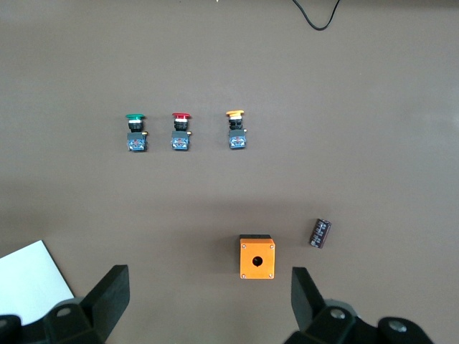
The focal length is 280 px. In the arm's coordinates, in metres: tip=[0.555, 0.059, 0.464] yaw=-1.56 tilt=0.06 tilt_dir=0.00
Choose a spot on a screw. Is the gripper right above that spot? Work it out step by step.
Screw: at (396, 325)
Spot straight below the gripper: (224, 187)
Offset right in the image ~ 0.067 m
Offset up in the image ~ 0.010 m (as if seen from straight overhead; perspective puts the point's pixel below the landing spot)
Image right, in the arm's axes = (cos(yaw), sin(yaw)) = (cos(-1.56), sin(-1.56)) = (0.011, -1.000)
Image up, in the arm's axes = (-sin(yaw), cos(yaw)) = (1.000, 0.011)
Move = offset right * image right + offset up * image up = 0.067 * (0.011, -1.000) + 0.010 * (1.000, 0.011) = (0.011, -0.067) m
Target = tip + move = (0.555, 0.059) + (0.011, -0.067) = (0.566, -0.008) m
Length of the move = sqrt(0.011**2 + (-0.067)**2) = 0.068 m
Lined up (within 0.02 m)? 0.068 >= 0.02, so no
